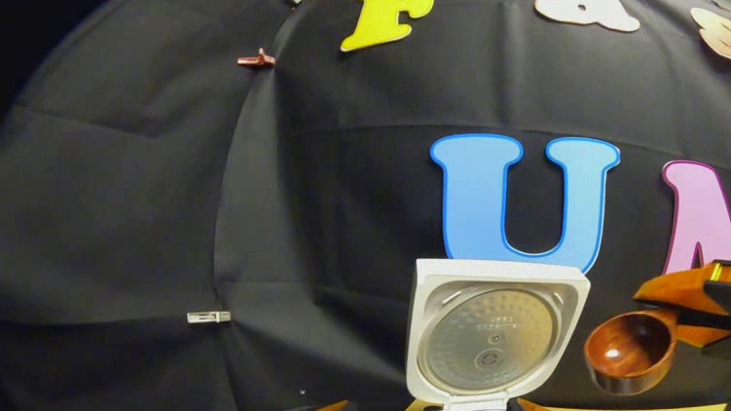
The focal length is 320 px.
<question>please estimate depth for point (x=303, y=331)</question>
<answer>roughly 67.9 cm</answer>
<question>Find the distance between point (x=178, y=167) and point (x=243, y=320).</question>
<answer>roughly 41.0 cm</answer>
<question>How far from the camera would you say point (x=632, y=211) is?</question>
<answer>roughly 38.5 cm</answer>
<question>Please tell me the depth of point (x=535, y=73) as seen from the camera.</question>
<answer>roughly 47.8 cm</answer>
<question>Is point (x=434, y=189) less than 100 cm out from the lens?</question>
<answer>yes</answer>
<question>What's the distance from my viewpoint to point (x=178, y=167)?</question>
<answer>roughly 58.2 cm</answer>
